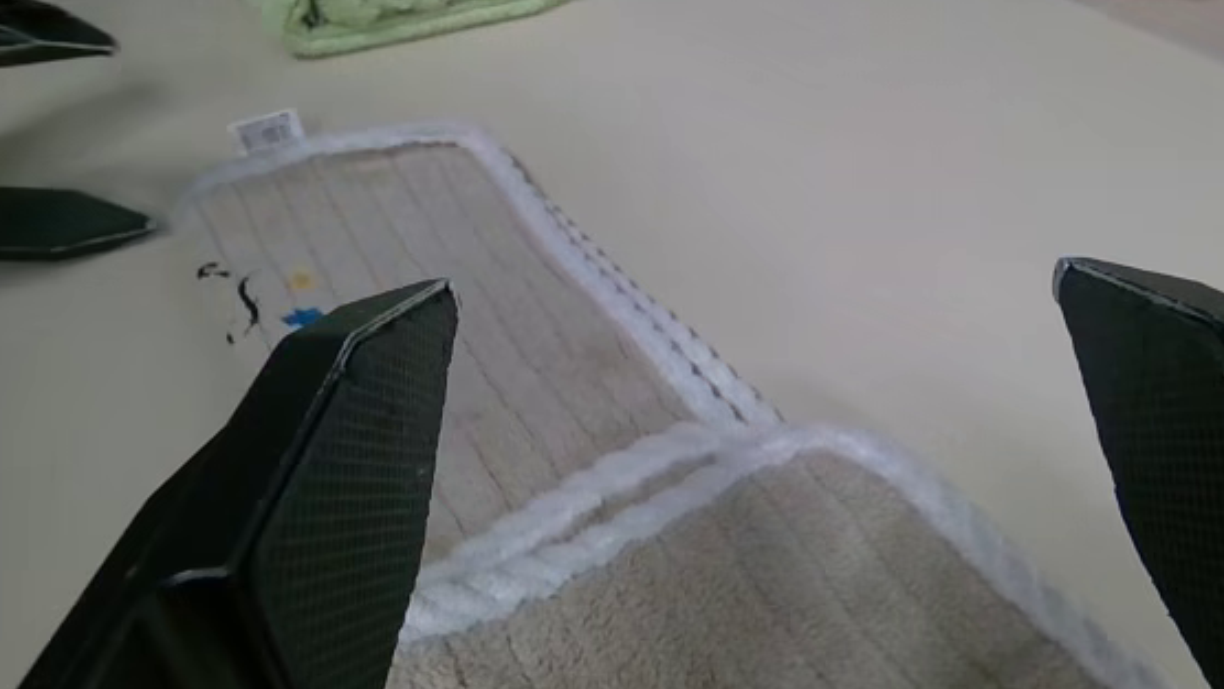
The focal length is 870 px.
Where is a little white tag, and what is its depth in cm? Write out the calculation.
Pixel: (265, 128)
Endpoints: (237, 140), (300, 121)
Size in the image = sqrt((300 - 237)^2 + (140 - 121)^2) = 66 px
Real size: about 2.5 cm
Distance = focal length * real size / size in the image = 870 * 2.5 / 66 = 33.0 cm
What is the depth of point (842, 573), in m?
0.190
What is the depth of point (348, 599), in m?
0.068
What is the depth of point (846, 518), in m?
0.202
